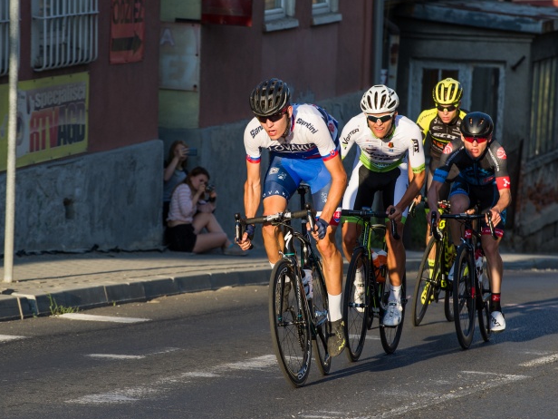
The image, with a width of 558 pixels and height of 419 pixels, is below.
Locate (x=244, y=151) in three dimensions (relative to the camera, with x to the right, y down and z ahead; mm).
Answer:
(-511, -856, 19273)

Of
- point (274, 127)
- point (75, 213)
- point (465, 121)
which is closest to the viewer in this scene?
point (274, 127)

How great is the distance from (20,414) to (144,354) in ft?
6.90

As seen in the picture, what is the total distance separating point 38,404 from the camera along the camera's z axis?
733 cm

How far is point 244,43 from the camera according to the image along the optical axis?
62.5 feet

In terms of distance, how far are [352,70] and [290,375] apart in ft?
52.8

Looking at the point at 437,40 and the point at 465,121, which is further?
the point at 437,40

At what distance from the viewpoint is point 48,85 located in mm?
14240

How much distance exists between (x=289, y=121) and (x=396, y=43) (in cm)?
1744

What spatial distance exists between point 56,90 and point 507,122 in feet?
46.6

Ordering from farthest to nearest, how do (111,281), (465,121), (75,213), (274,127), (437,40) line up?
(437,40) → (75,213) → (111,281) → (465,121) → (274,127)

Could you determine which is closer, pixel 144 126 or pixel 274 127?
pixel 274 127

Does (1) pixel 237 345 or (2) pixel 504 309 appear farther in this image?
(2) pixel 504 309

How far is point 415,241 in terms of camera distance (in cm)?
2482

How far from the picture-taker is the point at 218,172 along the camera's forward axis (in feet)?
61.3

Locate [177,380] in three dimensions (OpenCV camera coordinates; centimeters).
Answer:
(-63, 106, 817)

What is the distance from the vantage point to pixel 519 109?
26.7 m

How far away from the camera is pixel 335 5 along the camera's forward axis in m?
22.6

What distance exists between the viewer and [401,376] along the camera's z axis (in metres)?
8.55

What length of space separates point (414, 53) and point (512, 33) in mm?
1969

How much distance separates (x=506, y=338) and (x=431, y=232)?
1.06 m

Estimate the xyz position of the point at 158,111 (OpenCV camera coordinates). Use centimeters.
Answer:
(-165, -135, 1813)

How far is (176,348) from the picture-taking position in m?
9.42
